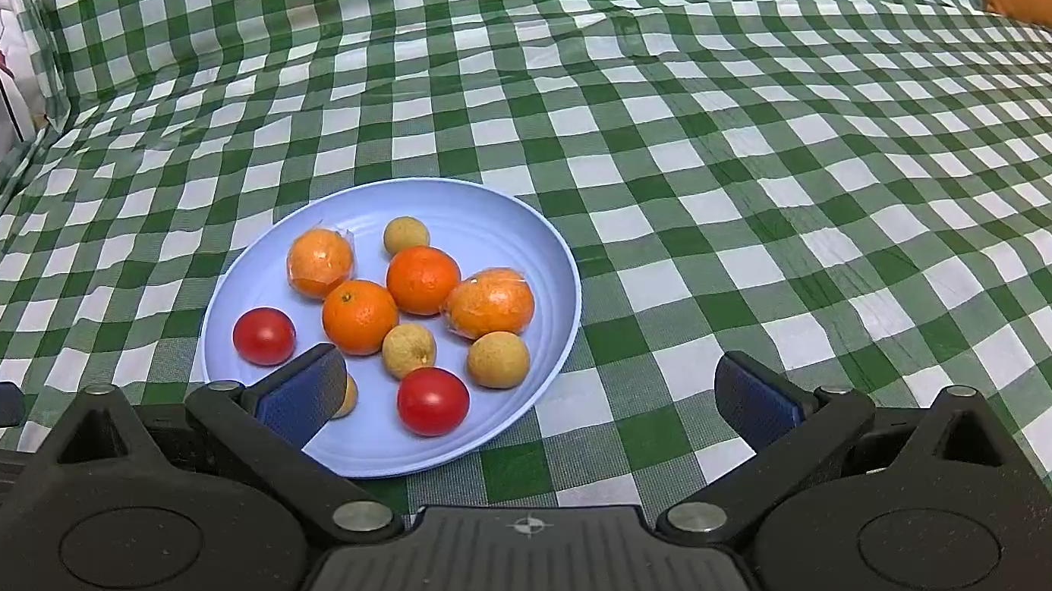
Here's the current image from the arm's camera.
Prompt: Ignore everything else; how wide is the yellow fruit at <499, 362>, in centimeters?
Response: Something like 2.9 cm.

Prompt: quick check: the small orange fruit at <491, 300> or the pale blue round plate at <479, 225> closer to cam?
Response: That's the small orange fruit.

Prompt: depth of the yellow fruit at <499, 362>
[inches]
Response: 9.8 in from the camera.

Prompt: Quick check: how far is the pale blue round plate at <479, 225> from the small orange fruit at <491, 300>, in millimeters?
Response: It comes to 81 mm.

